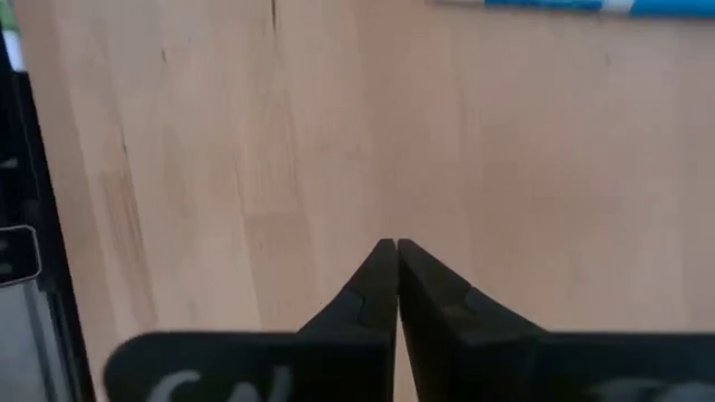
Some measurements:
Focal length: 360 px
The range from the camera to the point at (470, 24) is 0.18 m.
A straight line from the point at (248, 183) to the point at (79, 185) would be 0.16 m long.
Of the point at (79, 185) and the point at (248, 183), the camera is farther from the point at (79, 185).
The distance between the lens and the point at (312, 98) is 0.21 m.
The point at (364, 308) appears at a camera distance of 0.06 m.
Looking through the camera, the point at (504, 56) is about 0.18 m away.
